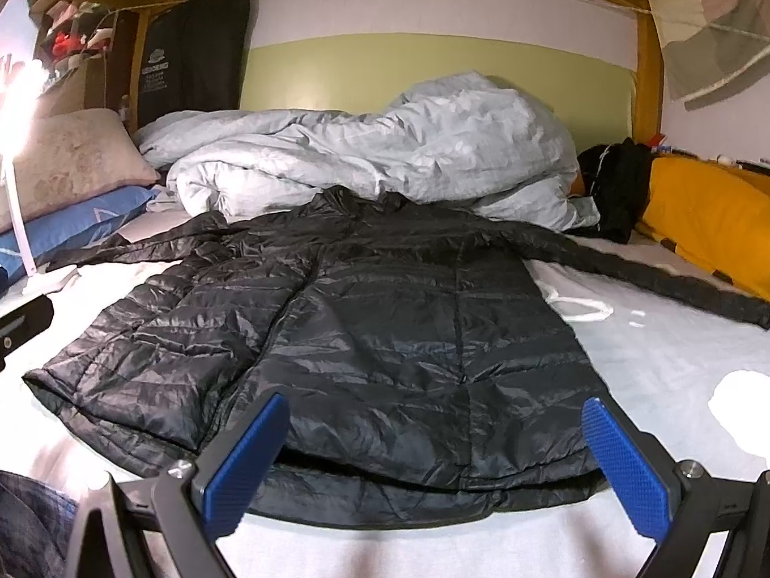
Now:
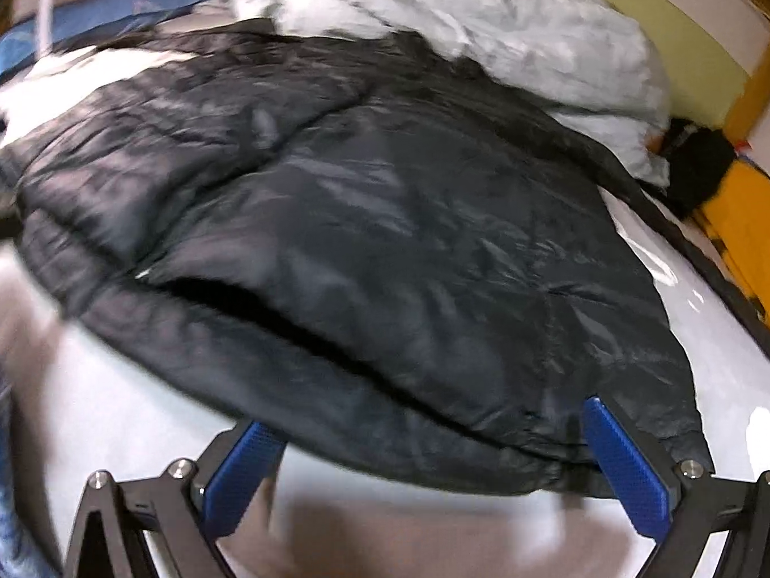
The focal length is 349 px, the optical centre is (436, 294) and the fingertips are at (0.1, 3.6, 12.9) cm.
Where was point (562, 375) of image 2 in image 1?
[484, 435]
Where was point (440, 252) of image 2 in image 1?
[386, 385]
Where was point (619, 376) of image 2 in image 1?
[538, 420]
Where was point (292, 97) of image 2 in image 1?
[257, 295]
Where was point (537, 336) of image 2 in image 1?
[459, 417]
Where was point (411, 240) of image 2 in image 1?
[365, 385]
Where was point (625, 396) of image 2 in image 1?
[542, 432]
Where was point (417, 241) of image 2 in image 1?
[369, 384]
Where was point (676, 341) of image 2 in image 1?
[593, 371]
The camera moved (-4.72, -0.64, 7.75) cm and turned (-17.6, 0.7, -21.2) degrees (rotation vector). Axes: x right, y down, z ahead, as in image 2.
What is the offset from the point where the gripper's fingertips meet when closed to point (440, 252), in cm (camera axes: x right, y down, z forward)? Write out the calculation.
In image 1: (386, 385)
Lens distortion: small
With the camera's turn undone = (386, 385) rotated by (17.6, -0.7, 21.2) degrees = (373, 254)
Shift in x = 373 - 440 = -67 px
Pixels from centre = 373 - 436 = -63 px
Depth = (focal length * move right - pixels from centre * move ahead) / shift = (349 * (-4.72) - (-63) * 7.75) / (-67) = (-1647.28 - (-488.25)) / (-67) = -1159.03 / (-67) = 17.3 cm
Right of the camera = (x - centre x) * depth / focal length = (440 - 436) * 17.3 / 349 = 0.2 cm
Down from the camera = (y - centre y) * depth / focal length = (252 - 294) * 17.3 / 349 = -2.1 cm
From the fingertips = (right, down, depth) - fingertips = (0.2, -2.1, 17.3) - (0.1, 3.6, 12.9) = (0.1, -5.7, 4.4) cm
Between the fingers? no
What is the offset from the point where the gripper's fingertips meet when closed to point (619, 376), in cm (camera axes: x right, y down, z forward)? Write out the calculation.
In image 1: (538, 420)
Lens distortion: too large to triangulate
Estimated depth ~ 14.6 cm
Right of the camera ~ 8.7 cm
Down from the camera ~ 3.9 cm
From the fingertips = (right, down, depth) - fingertips = (8.7, 3.9, 14.6) - (0.1, 3.6, 12.9) = (8.6, 0.3, 1.7) cm
Between the fingers? no
